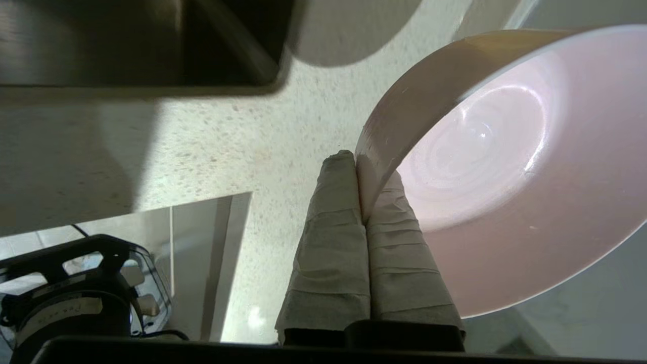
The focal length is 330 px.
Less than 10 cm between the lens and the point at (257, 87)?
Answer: No.
